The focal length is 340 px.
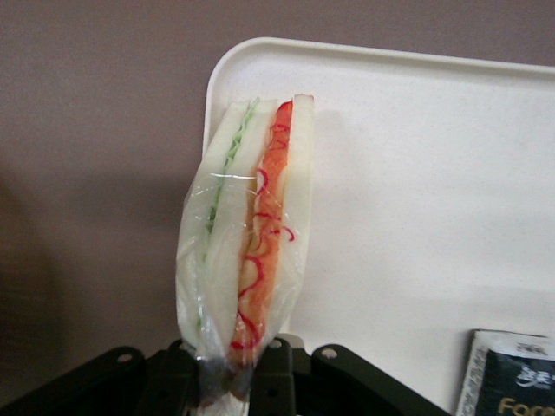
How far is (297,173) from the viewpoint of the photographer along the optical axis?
16.1cm

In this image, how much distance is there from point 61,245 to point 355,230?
0.675 feet

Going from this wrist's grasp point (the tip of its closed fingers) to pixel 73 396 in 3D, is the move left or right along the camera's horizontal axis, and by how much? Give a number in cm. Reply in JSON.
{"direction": "left", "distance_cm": 4.4}

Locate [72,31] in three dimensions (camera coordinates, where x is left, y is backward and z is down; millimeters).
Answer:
(131, -211, -114)

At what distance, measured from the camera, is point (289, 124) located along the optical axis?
0.180 metres

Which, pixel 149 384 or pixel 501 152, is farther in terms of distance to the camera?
pixel 501 152

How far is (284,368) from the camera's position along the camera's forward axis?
0.340ft

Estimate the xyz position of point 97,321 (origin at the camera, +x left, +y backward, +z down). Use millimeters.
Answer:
(134, -245, 80)

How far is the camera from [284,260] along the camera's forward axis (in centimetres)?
14.1

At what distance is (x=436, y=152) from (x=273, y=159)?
0.108 metres

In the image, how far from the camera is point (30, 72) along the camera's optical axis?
0.713 feet

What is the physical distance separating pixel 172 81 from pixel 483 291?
0.243m

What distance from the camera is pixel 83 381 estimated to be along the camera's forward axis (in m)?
0.097

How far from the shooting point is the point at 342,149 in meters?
0.209

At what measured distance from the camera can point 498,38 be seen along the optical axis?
194mm

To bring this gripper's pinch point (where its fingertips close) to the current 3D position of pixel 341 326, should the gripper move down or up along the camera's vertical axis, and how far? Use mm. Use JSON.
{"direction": "down", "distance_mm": 26}

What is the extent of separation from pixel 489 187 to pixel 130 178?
23.1 cm

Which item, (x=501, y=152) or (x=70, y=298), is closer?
(x=501, y=152)

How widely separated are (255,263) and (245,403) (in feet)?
0.175

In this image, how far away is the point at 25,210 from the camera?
23.4 centimetres

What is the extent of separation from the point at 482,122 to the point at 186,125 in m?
0.182

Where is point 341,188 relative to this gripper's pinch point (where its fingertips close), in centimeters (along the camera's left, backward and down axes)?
(-5.1, -5.0, -6.8)

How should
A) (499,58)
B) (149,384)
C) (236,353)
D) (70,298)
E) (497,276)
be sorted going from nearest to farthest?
(149,384) < (236,353) < (499,58) < (497,276) < (70,298)

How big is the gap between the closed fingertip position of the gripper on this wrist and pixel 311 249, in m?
0.073

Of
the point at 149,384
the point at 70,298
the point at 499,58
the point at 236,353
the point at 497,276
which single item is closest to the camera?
the point at 149,384

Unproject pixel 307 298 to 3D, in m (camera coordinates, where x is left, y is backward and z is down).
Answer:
(-0.019, -0.228, 0.058)
